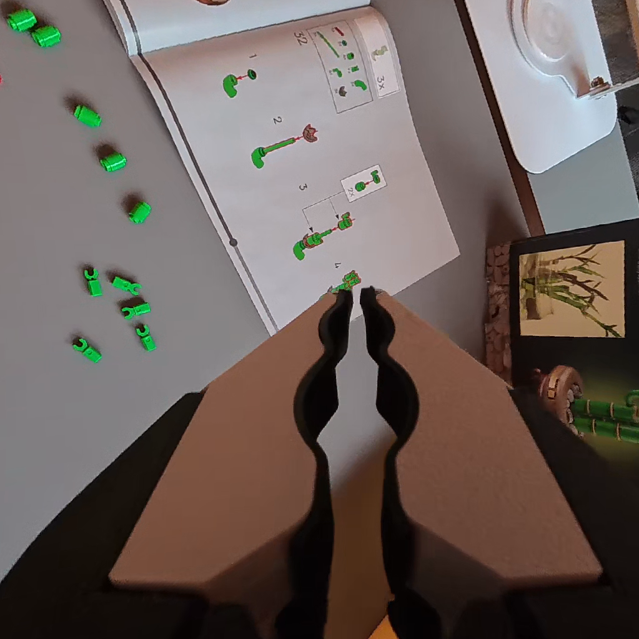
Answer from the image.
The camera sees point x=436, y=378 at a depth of ten centimetres.
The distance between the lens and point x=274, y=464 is eight centimetres.
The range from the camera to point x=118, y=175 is twenty-nine centimetres.
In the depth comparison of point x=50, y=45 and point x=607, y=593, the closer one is point x=607, y=593.
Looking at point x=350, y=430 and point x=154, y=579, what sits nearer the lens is point x=154, y=579.
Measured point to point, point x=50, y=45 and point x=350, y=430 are twenty-eight centimetres apart.
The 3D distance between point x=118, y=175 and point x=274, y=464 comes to twenty-five centimetres.
